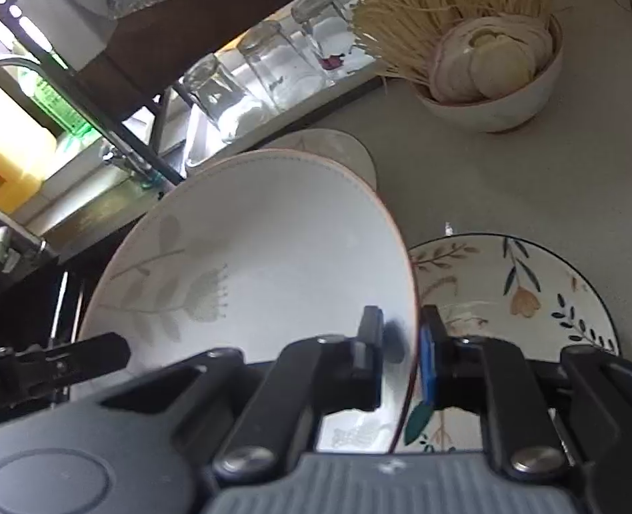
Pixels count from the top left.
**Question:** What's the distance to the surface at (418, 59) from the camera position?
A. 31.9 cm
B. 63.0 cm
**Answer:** A

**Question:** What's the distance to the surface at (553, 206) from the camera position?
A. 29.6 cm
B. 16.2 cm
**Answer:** A

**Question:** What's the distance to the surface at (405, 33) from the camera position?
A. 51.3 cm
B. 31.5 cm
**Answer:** B

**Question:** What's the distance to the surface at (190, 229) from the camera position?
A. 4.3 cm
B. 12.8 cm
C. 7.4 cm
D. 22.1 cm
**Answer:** D

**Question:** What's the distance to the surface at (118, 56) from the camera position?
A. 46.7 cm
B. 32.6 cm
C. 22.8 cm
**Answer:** A

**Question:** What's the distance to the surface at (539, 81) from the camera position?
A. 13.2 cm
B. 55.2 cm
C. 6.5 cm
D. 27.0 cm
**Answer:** D

